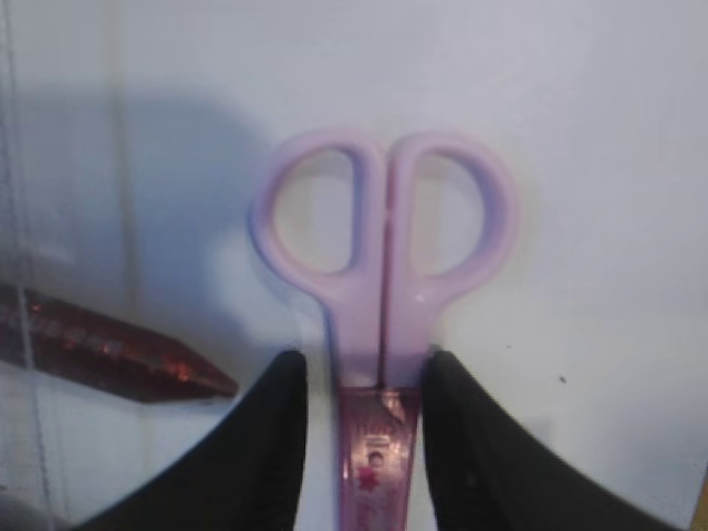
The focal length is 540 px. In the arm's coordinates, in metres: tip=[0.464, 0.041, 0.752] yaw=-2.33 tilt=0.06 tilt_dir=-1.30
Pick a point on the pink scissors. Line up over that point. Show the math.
Pink scissors: at (382, 254)
Where the gripper would land: (364, 390)
Gap right in the image ≈ 0.002 m
Gap up in the image ≈ 0.035 m
Image right, in the arm's axes = (cos(yaw), sin(yaw)) = (cos(-2.33), sin(-2.33)) = (-0.688, -0.725)
Image up, in the arm's axes = (-sin(yaw), cos(yaw)) = (0.725, -0.688)
Move = gap right * image right + gap up * image up = 0.002 * (-0.688, -0.725) + 0.035 * (0.725, -0.688) = (0.024, -0.026) m
Target = tip + move = (0.464, 0.041) + (0.024, -0.026) = (0.488, 0.015) m
Distance to move = sqrt(0.024^2 + (-0.026)^2) = 0.035 m
Lined up to begin with (within 0.02 m)? 0.035 >= 0.02, so no
